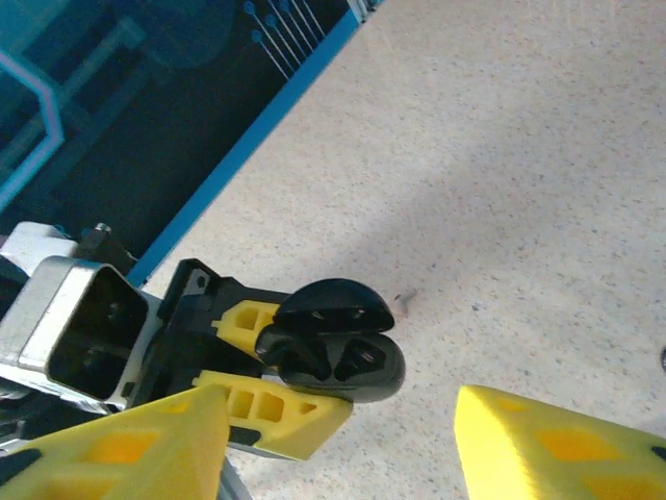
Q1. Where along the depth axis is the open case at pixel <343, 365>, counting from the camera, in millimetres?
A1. I'd estimate 153 millimetres.

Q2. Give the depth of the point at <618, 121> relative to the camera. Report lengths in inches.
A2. The depth is 15.9 inches.

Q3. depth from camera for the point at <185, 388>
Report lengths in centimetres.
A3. Approximately 17.8 centimetres.

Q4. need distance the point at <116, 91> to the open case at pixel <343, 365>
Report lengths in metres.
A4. Best guess: 0.615 metres.

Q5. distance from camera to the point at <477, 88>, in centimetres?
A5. It's about 51.6 centimetres away.

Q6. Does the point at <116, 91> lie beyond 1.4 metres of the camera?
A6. no

